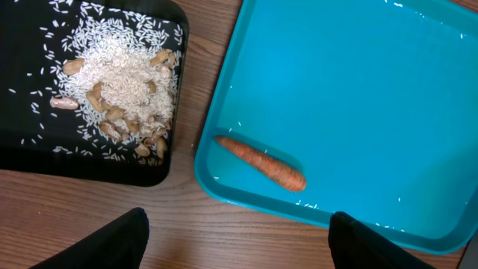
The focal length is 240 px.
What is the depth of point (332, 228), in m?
0.09
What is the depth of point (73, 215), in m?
0.30
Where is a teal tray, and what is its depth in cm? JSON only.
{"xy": [346, 93], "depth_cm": 29.6}
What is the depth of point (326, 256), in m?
0.35
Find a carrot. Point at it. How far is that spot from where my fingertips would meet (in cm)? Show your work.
Where the fingertips would meet: at (237, 221), depth: about 9.5 cm
Carrot: at (276, 169), depth: about 28.4 cm
Ahead = object depth - fingertip depth = 28.4 - 9.5 = 18.9 cm
Right of the fingertips: about 4.4 cm
Down from the fingertips: about 0.6 cm
Distance = sqrt(ahead^2 + right^2 + down^2) = sqrt(18.9^2 + 4.4^2 + 0.6^2) = 19.4 cm
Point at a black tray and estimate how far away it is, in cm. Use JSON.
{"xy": [25, 15], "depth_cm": 24.3}
